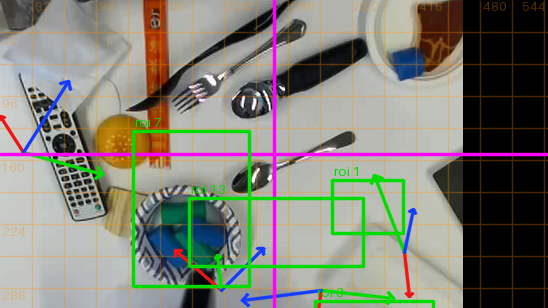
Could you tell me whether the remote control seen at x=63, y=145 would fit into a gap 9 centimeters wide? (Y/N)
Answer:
Y
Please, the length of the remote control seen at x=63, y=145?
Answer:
16.9 centimeters
